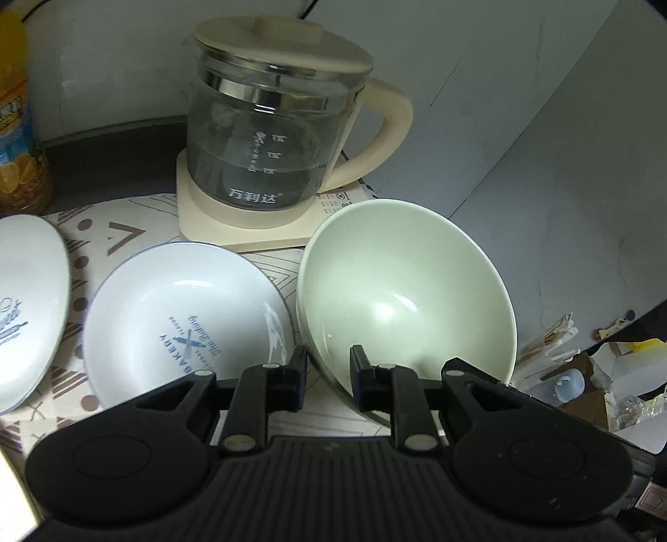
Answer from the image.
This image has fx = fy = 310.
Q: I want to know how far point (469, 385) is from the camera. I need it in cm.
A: 8.6
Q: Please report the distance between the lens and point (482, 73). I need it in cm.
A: 43.3
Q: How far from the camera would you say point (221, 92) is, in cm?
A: 18.5
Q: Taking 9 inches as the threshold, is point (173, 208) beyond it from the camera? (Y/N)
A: Y
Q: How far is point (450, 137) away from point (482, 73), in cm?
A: 17.3
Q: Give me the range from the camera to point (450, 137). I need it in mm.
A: 585
